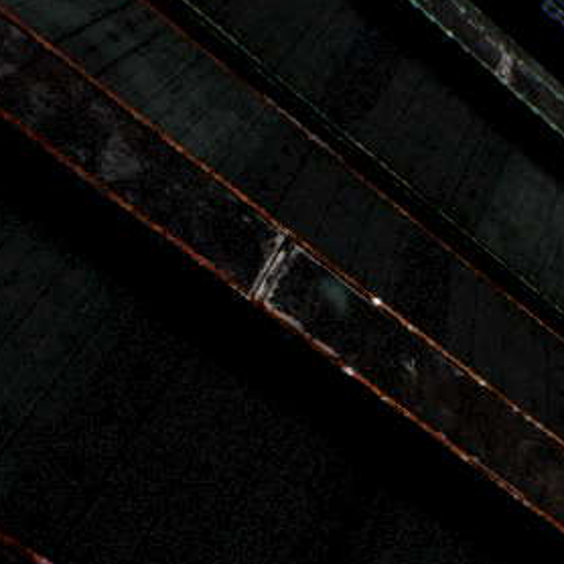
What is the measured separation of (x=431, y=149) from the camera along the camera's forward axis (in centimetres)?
513

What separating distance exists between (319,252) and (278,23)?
205cm

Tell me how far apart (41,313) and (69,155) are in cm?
70

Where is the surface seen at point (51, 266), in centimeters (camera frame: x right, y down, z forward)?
(-97, -5, 270)

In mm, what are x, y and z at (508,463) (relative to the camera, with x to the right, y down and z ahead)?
(1100, 916, 3207)

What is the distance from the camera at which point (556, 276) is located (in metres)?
5.15

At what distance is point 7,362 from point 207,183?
4.22ft

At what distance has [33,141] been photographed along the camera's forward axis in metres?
2.76

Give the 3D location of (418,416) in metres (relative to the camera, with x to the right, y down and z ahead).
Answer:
(0.63, 0.65, 3.06)

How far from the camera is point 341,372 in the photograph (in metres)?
2.97

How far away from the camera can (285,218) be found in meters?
3.68

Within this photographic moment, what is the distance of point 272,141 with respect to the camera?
4.18m

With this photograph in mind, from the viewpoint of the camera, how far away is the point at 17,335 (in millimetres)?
2485

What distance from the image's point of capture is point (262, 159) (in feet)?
13.0

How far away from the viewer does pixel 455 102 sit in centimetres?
551
